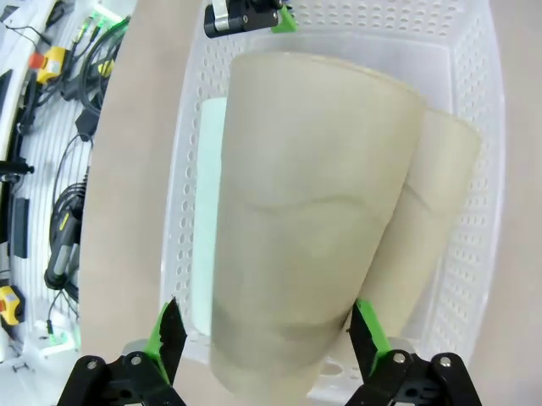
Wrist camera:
measured depth of the top brown cup located at (304, 253)	0.11 m
3D distance between the spot at pixel (405, 56) and the top brown cup located at (304, 253)	0.22 m
point-to-point distance the spot at pixel (467, 343)–the spot at pixel (447, 99)	0.19 m
the spot at pixel (447, 99) distance from lens	0.22 m
the spot at pixel (467, 343) camera range	0.15 m
measured depth of the spot at pixel (192, 13)	0.30 m
